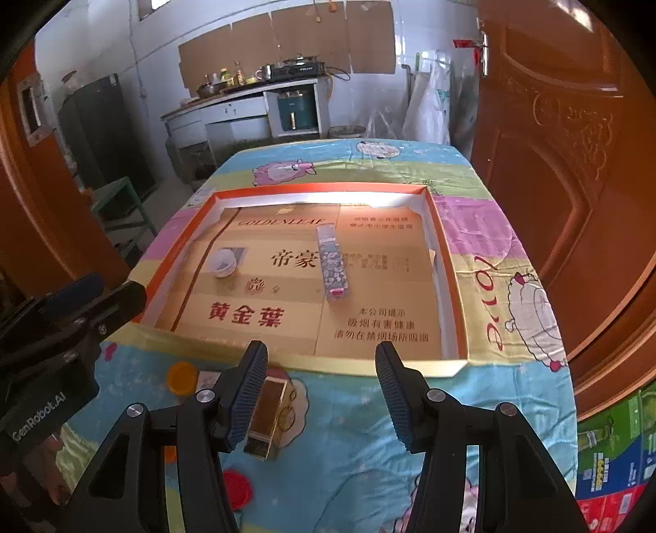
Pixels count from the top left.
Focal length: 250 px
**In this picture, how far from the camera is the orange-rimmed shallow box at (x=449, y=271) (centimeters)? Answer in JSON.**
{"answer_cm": 20.2}

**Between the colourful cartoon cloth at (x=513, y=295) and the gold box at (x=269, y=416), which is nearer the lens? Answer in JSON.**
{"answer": "gold box"}

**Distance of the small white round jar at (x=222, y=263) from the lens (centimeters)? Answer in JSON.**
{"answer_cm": 25.2}

